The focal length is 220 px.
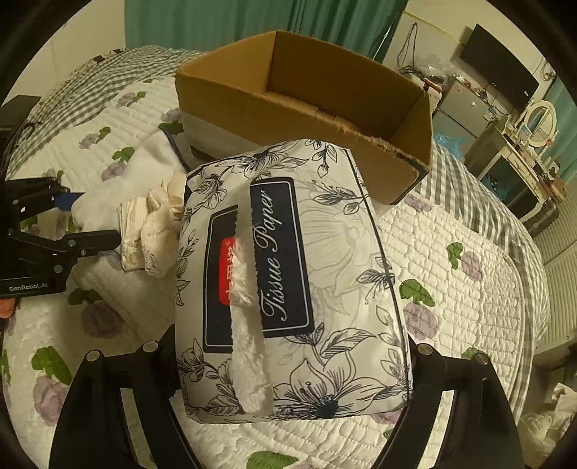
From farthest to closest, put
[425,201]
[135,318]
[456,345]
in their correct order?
[425,201]
[456,345]
[135,318]

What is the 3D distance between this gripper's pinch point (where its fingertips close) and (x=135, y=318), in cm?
12.8

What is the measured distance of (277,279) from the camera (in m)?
0.067

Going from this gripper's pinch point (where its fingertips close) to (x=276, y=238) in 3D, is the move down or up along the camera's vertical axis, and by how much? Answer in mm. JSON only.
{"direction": "up", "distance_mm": 38}

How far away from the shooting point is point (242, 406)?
54 mm

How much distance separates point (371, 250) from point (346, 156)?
0.144 ft

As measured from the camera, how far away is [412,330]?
0.565 feet

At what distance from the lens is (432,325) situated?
0.178 m

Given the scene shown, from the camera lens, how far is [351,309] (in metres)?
0.061

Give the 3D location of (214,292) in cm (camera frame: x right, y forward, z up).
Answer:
(-2.5, 7.1, -1.7)

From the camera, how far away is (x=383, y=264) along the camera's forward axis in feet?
0.215

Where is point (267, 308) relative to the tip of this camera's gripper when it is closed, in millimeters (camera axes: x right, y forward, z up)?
(-7, -64, 16)

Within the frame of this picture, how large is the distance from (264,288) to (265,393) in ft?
0.109

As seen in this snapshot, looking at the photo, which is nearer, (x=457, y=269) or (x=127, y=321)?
(x=127, y=321)

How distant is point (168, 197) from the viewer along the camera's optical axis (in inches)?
6.03

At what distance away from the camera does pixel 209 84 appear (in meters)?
0.125

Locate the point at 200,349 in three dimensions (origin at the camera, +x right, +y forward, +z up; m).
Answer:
(-0.029, 0.063, -0.035)

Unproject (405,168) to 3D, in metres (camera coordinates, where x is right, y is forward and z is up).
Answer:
(0.077, 0.125, 0.048)

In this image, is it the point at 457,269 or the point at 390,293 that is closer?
the point at 390,293

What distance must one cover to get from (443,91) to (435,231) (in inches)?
61.66

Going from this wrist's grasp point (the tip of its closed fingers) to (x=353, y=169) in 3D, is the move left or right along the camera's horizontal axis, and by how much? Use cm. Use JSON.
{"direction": "right", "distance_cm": 2.5}

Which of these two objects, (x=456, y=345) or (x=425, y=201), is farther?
(x=425, y=201)

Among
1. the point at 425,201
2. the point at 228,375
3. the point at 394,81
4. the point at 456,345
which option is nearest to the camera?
the point at 228,375

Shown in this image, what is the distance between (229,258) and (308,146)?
5.7cm

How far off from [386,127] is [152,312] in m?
0.348

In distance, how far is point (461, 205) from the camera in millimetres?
260

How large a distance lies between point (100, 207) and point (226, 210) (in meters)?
0.142
